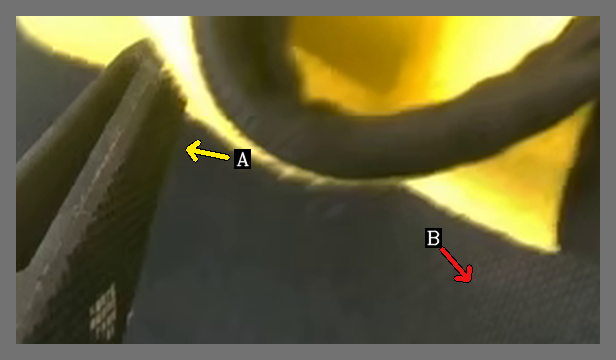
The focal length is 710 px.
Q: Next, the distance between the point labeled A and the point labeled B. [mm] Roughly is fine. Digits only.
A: 79
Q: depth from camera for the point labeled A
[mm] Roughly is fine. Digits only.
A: 184
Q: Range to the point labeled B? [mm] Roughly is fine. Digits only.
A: 148
